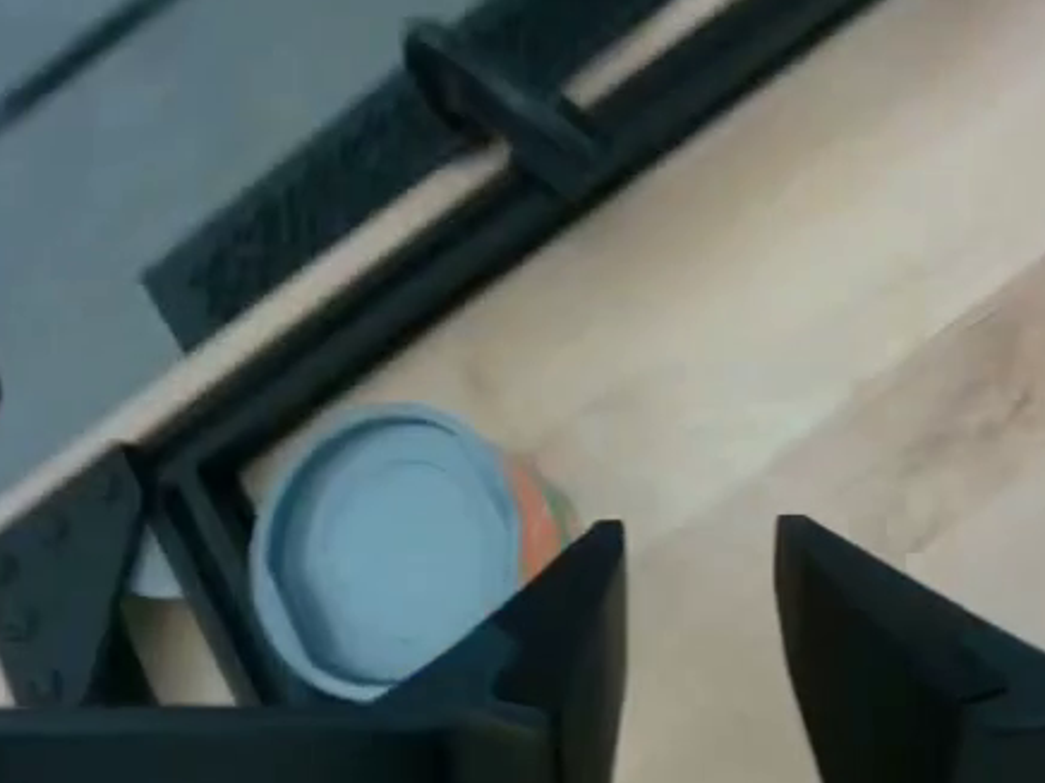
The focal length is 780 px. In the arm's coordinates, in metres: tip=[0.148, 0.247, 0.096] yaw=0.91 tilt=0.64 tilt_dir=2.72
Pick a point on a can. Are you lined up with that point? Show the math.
Can: pixel (413, 525)
Going straight down, the gripper lands at: (734, 591)
Gap right in the image ≈ -0.083 m
Gap up in the image ≈ 0.018 m
Image right, in the arm's axes = (cos(yaw), sin(yaw)) = (cos(0.91), sin(0.91)) = (0.614, 0.790)
Image up, in the arm's axes = (-sin(yaw), cos(yaw)) = (-0.790, 0.614)
Move = gap right × image right + gap up × image up = -0.083 × (0.614, 0.790) + 0.018 × (-0.790, 0.614) = (-0.065, -0.055) m
Target = tip + move = (0.148, 0.247) + (-0.065, -0.055) = (0.083, 0.192) m
Length of the move = √((-0.065)² + (-0.055)²) = 0.085 m
Lined up (within 0.02 m)? 0.085 ≥ 0.02, so no
